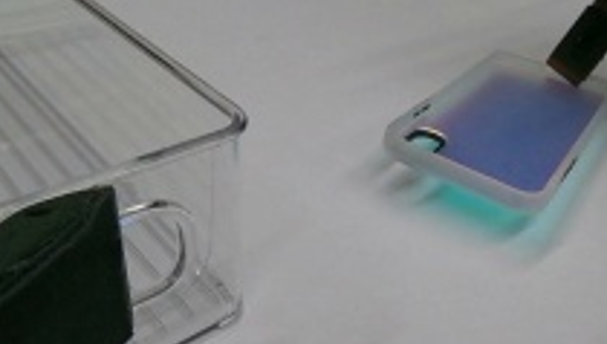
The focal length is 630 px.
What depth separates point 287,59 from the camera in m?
0.375

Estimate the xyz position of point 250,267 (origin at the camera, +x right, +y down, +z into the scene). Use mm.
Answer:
(-19, 35, 233)

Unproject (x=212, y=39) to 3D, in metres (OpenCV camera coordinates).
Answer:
(-0.053, -0.080, 0.394)

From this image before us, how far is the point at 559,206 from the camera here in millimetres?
267

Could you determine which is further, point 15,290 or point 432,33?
point 432,33

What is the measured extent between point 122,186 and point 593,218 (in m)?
0.200

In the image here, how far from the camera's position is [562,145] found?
11.15 inches

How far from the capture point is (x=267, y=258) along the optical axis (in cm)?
23.7

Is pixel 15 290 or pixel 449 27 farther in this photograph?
pixel 449 27

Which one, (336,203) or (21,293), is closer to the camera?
(21,293)

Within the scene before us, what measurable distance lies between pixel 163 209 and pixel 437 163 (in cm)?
14.2

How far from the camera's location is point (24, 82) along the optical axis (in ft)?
1.106

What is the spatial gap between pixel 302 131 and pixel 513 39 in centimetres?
19.6

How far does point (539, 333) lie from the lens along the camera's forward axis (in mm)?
207

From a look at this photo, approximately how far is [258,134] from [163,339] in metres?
0.130

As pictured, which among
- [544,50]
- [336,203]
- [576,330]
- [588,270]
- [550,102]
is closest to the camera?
[576,330]

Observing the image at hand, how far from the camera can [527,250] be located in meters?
0.243

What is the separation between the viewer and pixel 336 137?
308 millimetres

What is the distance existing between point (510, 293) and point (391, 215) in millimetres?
60

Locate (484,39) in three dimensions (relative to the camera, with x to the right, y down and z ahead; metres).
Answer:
(0.123, -0.090, 0.418)

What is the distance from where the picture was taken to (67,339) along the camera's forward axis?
80mm

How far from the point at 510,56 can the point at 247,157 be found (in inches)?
6.66

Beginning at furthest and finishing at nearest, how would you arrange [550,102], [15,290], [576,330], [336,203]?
[550,102] > [336,203] > [576,330] > [15,290]
